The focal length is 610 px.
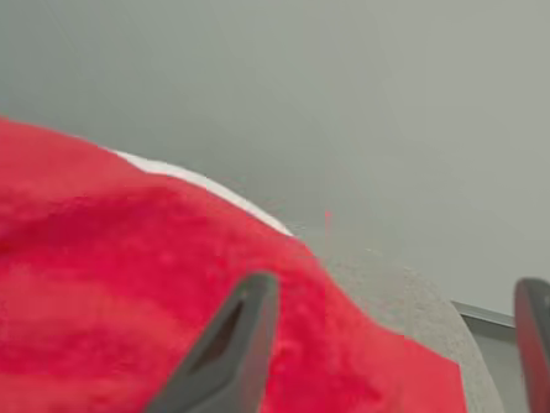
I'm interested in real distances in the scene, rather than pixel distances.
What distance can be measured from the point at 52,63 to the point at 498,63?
0.349m

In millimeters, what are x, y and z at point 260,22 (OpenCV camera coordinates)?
(-9, -138, 475)

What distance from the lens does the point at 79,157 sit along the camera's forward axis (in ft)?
0.591

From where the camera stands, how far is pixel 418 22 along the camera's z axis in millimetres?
469

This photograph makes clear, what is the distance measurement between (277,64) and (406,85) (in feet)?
0.352

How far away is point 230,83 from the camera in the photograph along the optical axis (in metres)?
0.513

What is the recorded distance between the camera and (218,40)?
0.487 metres

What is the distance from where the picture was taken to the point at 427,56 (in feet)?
1.605

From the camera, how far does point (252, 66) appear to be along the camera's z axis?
0.502 m

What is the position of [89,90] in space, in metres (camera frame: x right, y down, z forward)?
(-0.142, -0.091, 0.522)

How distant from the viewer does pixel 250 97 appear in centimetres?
52.4

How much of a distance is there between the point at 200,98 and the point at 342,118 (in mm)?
119

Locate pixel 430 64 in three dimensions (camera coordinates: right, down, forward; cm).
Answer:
(12.7, -11.9, 49.4)

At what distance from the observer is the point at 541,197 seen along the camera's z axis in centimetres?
58.8

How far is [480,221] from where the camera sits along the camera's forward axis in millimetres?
620
